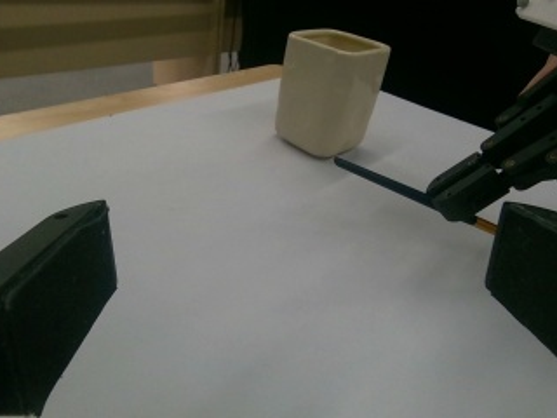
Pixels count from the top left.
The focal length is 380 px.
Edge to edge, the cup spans 9.7 centimeters.
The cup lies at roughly 34.7 centimeters from the camera.
